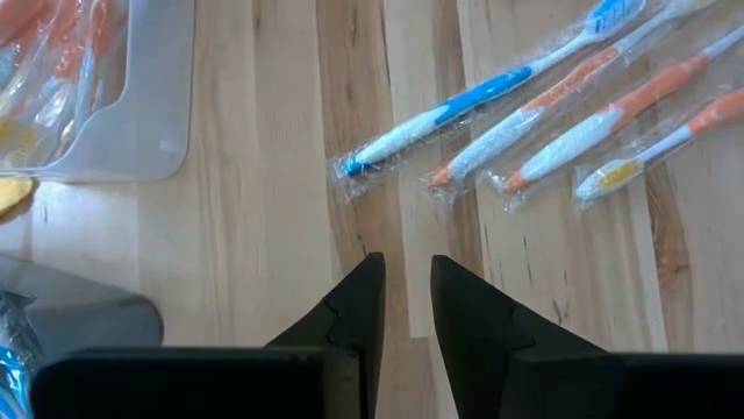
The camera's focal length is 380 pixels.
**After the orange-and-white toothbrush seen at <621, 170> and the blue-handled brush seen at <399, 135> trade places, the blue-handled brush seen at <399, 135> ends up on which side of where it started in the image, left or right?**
right

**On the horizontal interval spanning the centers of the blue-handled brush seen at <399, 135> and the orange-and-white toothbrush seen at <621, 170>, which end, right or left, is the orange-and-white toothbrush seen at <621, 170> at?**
right

